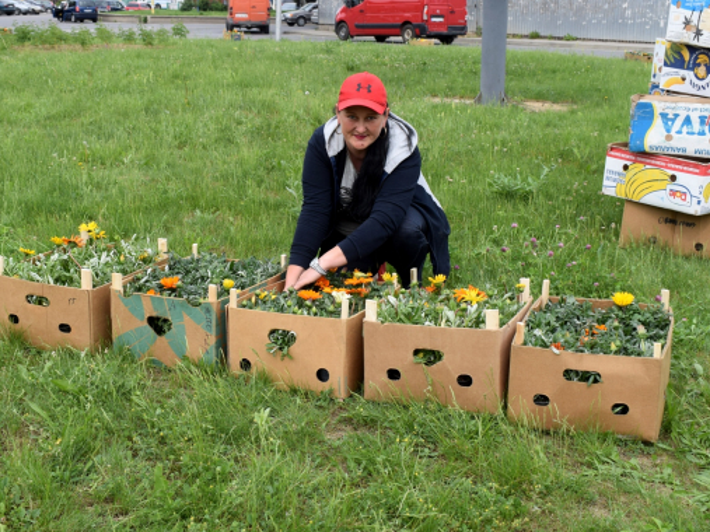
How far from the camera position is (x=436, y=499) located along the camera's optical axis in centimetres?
246

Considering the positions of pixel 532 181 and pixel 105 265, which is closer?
pixel 105 265

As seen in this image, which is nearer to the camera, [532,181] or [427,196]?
[427,196]

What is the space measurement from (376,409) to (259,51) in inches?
517

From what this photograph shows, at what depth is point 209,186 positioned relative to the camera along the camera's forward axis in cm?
617

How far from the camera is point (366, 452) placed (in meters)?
2.69

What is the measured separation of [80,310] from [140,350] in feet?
1.06

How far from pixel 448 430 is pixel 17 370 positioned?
1777 millimetres

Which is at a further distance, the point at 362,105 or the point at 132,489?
the point at 362,105

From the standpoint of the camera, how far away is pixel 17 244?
470cm

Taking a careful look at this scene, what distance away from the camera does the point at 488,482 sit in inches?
101

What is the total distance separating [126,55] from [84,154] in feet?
22.7

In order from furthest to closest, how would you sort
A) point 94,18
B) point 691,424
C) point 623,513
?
point 94,18 > point 691,424 > point 623,513

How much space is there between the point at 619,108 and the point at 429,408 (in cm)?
793

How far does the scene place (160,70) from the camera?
11.2m

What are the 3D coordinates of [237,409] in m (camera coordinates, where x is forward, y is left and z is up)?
(2.96, 0.44, -0.53)

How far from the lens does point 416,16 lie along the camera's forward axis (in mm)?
25452

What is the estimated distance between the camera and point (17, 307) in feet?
11.6

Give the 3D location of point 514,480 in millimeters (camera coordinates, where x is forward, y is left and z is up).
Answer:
(2566, -502, -677)

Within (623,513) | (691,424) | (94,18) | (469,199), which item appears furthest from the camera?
(94,18)

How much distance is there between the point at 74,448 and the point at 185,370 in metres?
0.63

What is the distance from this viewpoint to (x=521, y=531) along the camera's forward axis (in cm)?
239

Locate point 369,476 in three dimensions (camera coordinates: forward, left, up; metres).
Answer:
(2.66, -0.05, -0.69)
